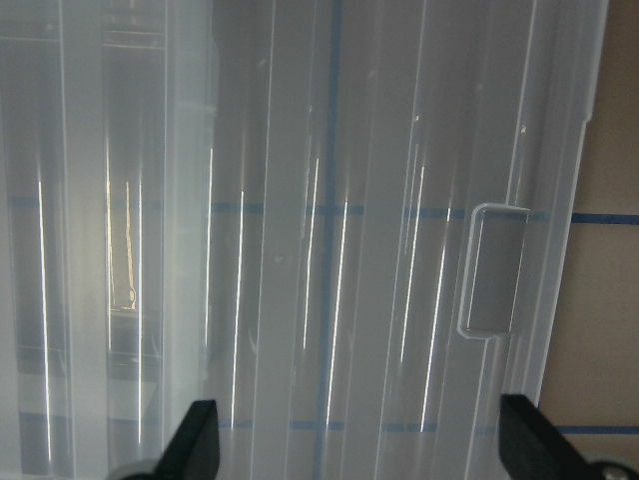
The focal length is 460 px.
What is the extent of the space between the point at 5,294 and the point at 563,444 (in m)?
0.488

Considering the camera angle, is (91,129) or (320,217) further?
(320,217)

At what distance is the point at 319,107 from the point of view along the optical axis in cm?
44.9

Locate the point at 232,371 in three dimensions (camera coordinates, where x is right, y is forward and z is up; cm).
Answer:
(-9.6, 50.0, -14.1)

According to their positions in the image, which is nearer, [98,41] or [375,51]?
[98,41]

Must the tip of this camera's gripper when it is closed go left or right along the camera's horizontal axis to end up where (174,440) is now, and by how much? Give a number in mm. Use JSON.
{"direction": "left", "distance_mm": 50}

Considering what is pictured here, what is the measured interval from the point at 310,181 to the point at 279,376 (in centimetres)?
21.3

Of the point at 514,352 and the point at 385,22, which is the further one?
the point at 514,352

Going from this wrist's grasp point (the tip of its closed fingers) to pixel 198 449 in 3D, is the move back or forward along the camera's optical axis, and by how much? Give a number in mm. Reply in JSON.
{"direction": "back", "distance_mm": 37}

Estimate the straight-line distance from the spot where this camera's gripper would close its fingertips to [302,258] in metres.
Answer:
0.322

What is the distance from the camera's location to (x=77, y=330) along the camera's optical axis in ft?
1.476

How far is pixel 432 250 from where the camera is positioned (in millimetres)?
479

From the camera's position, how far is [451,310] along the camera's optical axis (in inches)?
19.38

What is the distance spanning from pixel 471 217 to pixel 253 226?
0.222 metres

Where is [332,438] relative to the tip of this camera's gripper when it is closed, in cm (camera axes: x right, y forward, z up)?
(0.1, 35.9, -16.4)

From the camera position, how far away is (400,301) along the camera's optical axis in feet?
1.605

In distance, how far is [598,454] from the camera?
52.5 cm

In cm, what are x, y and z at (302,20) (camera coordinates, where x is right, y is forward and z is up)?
(-1.8, 43.4, 20.5)

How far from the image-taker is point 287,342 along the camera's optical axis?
0.496m

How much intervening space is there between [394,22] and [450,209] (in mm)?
187

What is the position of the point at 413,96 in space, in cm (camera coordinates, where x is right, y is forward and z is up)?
(8.9, 44.9, 13.9)

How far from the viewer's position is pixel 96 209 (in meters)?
0.426

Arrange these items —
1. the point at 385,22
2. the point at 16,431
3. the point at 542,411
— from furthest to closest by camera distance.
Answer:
the point at 542,411 → the point at 16,431 → the point at 385,22

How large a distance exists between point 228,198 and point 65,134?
0.504 feet

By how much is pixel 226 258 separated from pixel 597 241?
1.260 feet

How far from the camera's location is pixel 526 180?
466mm

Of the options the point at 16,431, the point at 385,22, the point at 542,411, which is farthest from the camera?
the point at 542,411
